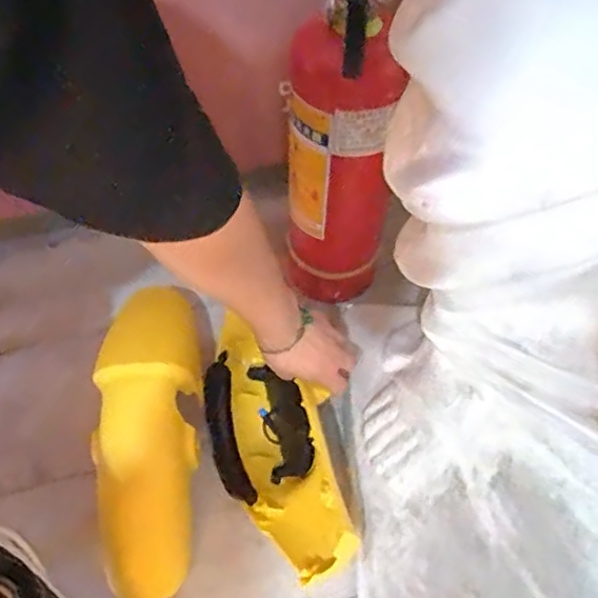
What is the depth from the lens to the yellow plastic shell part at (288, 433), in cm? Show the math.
Edge pixels: (243, 321), (301, 583)
Real size parallel to the image plane ≈ 30.1 cm
Size in the image = √((301 - 243)² + (583 - 321)²) = 268 px
Focal length ≈ 590 px
Distance from the camera = focal length × real size / size in the image = 590 × 30.1 / 268 = 66.3 cm
